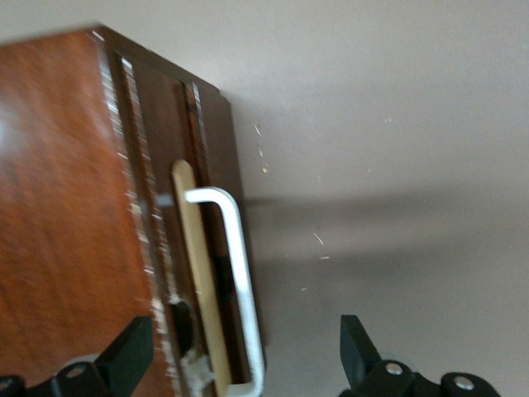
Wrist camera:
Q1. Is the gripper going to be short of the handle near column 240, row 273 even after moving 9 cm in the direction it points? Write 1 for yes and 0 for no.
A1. 0

